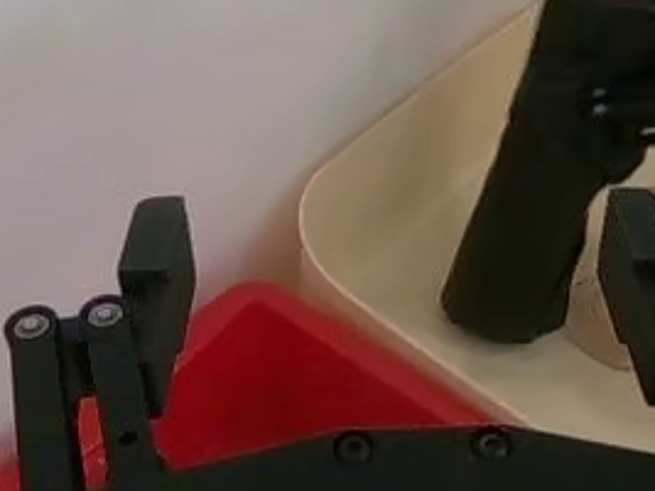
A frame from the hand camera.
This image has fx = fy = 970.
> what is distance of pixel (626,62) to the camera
34.7 cm
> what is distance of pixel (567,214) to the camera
39.7 cm
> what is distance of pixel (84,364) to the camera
15.2 cm
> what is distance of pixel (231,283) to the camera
39.8 cm
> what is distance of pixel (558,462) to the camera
11.5 cm
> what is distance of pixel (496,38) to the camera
49.5 cm
